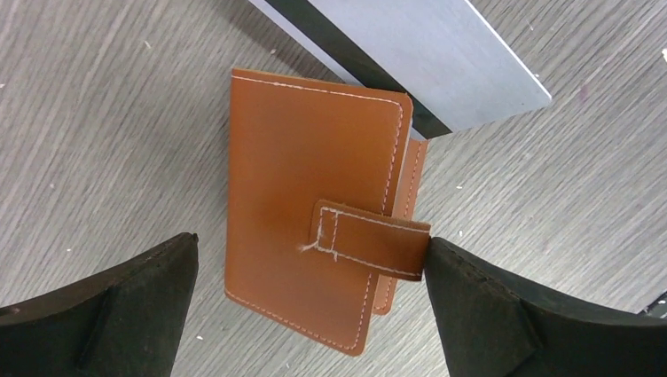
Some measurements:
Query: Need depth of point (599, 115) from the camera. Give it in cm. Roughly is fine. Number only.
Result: 17
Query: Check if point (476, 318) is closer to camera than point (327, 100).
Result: yep
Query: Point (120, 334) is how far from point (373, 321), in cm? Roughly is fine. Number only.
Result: 14
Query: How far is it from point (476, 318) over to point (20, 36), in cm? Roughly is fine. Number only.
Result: 20
